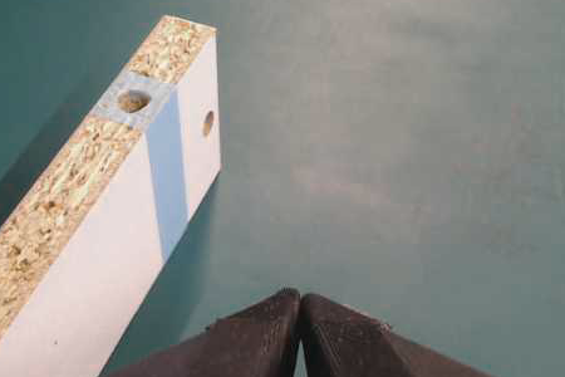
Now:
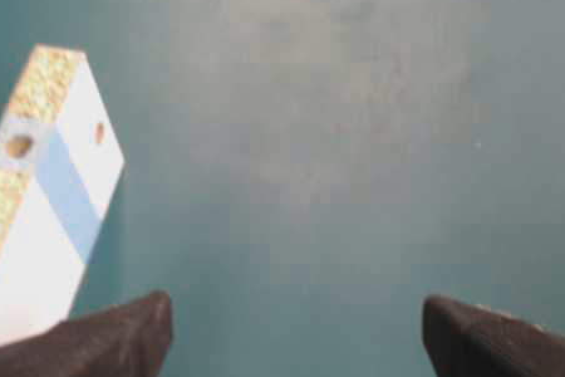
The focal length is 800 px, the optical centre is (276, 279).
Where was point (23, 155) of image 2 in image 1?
[136, 110]
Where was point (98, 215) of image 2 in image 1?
[188, 214]
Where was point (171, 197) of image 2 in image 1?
[266, 211]
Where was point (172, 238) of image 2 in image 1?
[262, 251]
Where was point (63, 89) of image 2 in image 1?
[188, 57]
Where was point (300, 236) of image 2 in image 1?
[403, 271]
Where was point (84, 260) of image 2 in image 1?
[164, 257]
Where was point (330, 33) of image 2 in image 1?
[450, 80]
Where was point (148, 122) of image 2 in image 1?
[250, 135]
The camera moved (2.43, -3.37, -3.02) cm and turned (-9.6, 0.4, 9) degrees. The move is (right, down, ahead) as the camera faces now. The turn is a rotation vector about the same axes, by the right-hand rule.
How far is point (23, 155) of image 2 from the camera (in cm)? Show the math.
In image 1: (136, 110)
Lens distortion: small
Corrected for the turn = (136, 110) rotated by (9.6, -0.4, -9) degrees = (86, -10)
Disparity in y = -10 − 155 = -165 px
Pixels from centre = -10 − 279 = -289 px
Depth = (focal length × move down − pixels from centre × move ahead) ÷ disparity = (800 × (-3.37) − (-289) × (-3.02)) ÷ (-165) = (-2696 − 872.78) ÷ (-165) = -3568.78 ÷ (-165) = 21.6 cm
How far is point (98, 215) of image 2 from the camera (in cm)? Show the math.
In image 1: (188, 214)
Lens distortion: small
Corrected for the turn = (188, 214) rotated by (9.6, -0.4, -9) degrees = (160, 92)
Disparity in y = 92 − 215 = -123 px
Pixels from centre = 92 − 279 = -187 px
Depth = (focal length × move down − pixels from centre × move ahead) ÷ disparity = (800 × (-3.37) − (-187) × (-3.02)) ÷ (-123) = (-2696 − 564.74) ÷ (-123) = -3260.74 ÷ (-123) = 26.5 cm
